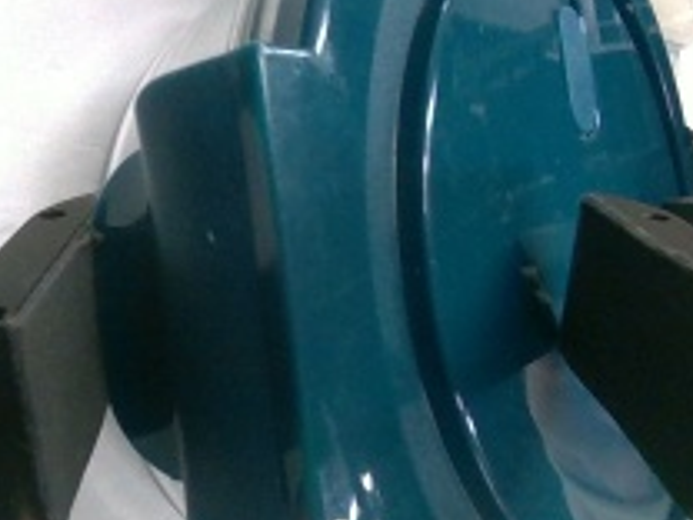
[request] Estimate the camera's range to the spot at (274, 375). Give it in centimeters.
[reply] Looks like 7.5cm.
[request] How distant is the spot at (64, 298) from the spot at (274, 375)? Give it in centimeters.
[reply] roughly 2.7cm
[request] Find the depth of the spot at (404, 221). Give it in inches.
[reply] 3.5in.
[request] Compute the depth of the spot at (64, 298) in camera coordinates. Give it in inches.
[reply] The spot at (64, 298) sits about 3.2in away.
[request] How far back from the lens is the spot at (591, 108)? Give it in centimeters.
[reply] The depth is 14.1cm.
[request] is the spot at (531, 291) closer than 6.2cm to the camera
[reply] No
